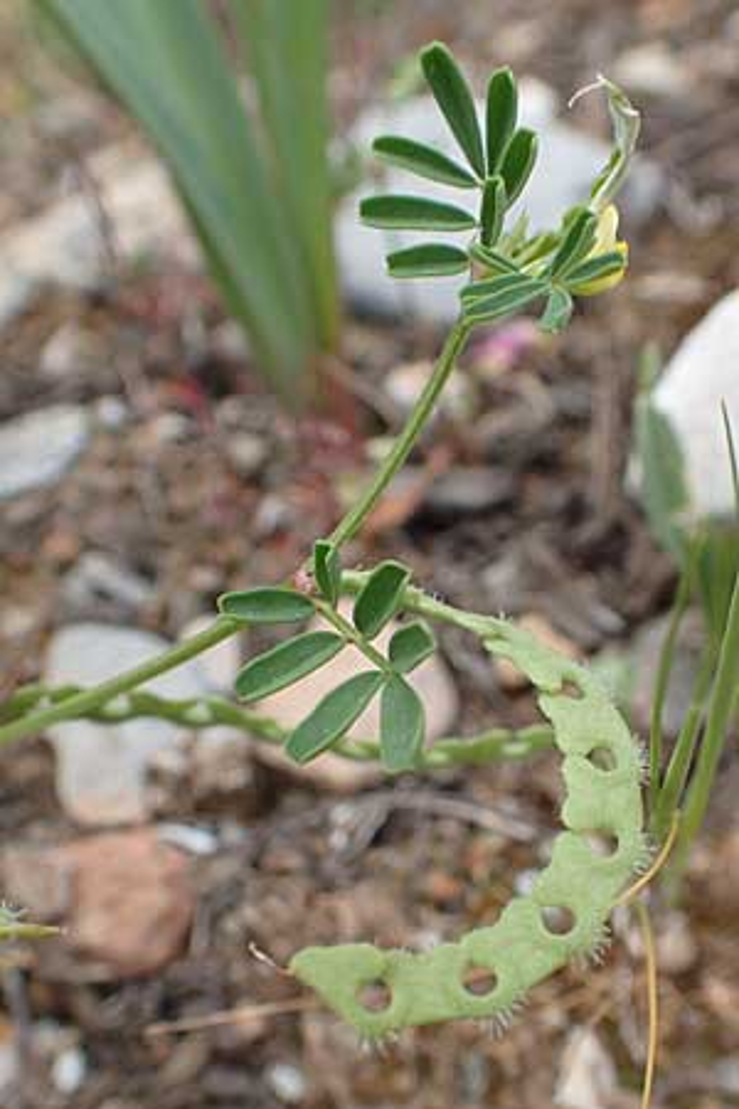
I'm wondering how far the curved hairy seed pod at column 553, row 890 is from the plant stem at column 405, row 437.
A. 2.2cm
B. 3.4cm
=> A. 2.2cm
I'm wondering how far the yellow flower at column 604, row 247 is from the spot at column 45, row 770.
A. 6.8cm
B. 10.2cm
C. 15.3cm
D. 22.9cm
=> A. 6.8cm
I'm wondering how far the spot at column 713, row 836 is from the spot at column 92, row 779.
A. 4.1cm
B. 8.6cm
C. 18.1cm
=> A. 4.1cm
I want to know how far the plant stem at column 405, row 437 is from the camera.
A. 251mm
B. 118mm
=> B. 118mm
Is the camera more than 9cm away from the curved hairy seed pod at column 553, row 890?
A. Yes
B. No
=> A. Yes
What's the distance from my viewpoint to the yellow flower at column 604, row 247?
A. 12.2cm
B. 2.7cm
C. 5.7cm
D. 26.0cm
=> A. 12.2cm
